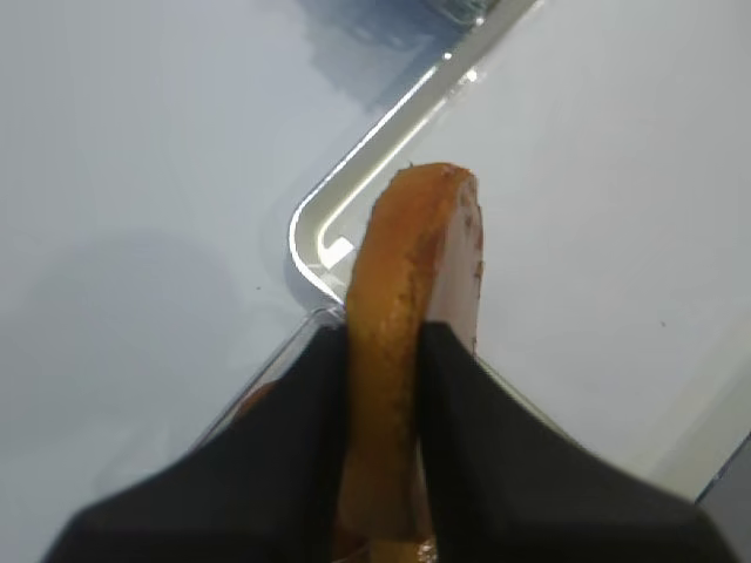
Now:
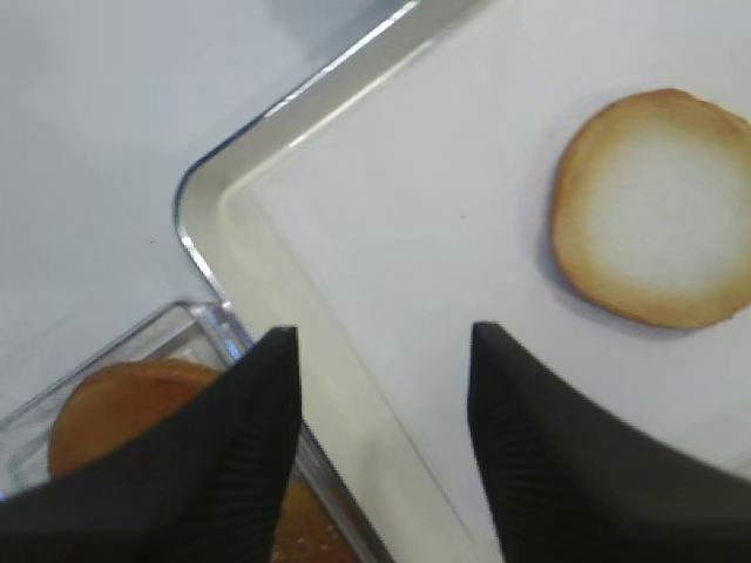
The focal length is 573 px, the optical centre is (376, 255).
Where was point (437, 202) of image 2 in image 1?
[483, 194]
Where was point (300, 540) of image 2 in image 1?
hidden
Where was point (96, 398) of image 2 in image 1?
hidden
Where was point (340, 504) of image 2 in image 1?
hidden
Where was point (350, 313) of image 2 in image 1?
hidden
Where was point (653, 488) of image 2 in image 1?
on the gripper
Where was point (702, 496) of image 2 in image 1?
on the gripper
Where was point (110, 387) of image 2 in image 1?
hidden
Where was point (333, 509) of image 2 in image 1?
hidden
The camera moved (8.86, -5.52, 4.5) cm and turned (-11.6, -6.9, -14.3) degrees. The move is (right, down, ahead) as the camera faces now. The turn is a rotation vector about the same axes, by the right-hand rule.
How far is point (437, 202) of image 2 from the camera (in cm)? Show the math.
In image 1: (483, 194)
Lens distortion: small
Without the rotation = (483, 194) rotated by (11.6, 6.9, 14.3) degrees = (590, 110)
Disparity in x = 590 - 437 = 153 px
Pixels from centre = 590 - 376 = 214 px
Depth = (focal length · move right - pixels from centre · move ahead) / disparity = (573 · 8.86 - 214 · 4.5) / 153 = (5076.78 - 963) / 153 = 4113.78 / 153 = 26.9 cm
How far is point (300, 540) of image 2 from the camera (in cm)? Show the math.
In image 1: hidden, so can't triangulate
Depth ≈ 25.0 cm
